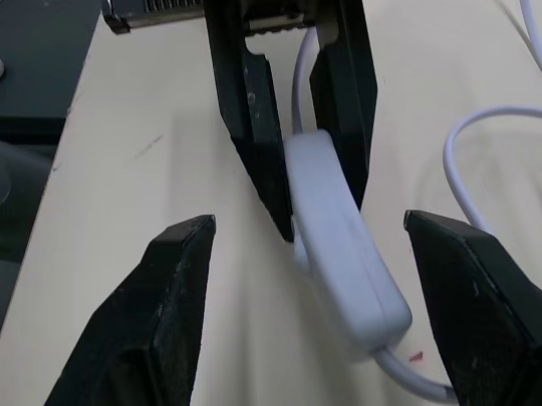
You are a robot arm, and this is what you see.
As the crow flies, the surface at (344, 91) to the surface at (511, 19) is 0.230 meters.
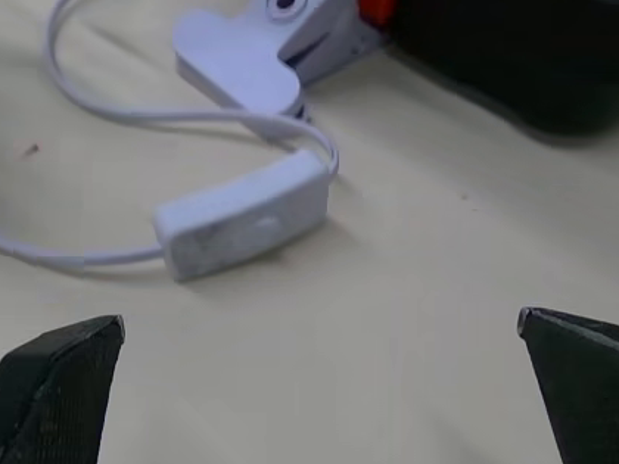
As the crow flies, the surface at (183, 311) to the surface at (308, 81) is 0.138 meters.
